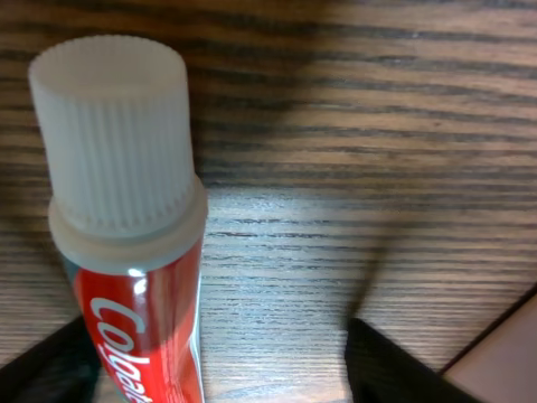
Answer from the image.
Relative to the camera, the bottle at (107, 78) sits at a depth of 4.0 cm.
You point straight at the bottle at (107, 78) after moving 1.1 cm left and 6.7 cm up.
